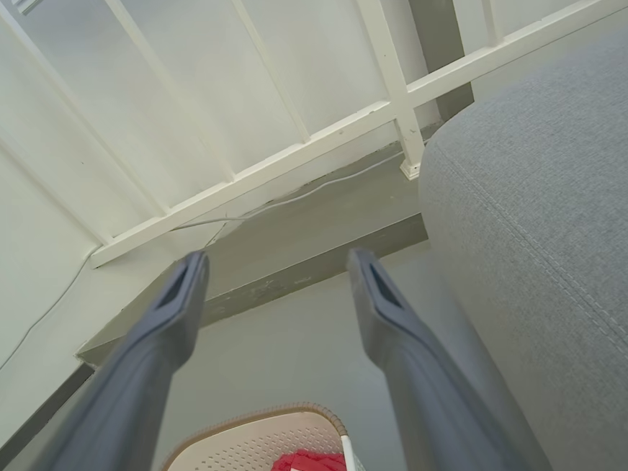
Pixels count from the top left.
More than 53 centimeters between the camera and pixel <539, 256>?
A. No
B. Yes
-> A. No
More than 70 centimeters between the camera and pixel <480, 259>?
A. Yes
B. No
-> B. No
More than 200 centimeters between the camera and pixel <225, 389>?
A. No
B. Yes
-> A. No
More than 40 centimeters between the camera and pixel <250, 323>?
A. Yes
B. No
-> A. Yes
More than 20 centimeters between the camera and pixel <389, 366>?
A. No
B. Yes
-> A. No
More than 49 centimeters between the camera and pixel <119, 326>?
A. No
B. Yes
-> B. Yes
